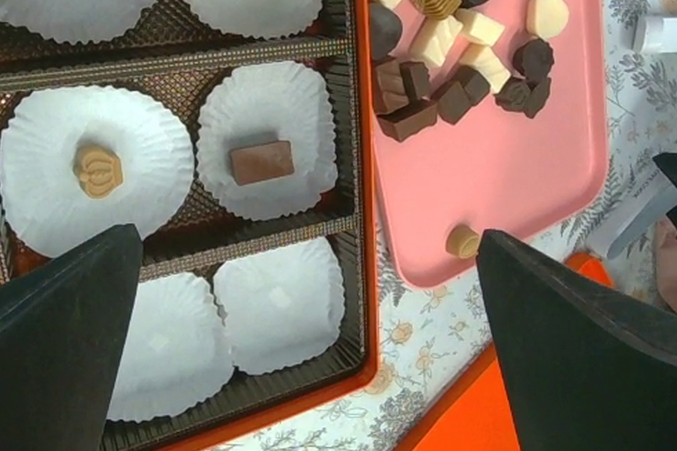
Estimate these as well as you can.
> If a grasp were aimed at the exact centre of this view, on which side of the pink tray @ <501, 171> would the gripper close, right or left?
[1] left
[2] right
1
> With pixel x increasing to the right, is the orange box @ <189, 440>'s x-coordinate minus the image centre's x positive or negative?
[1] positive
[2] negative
2
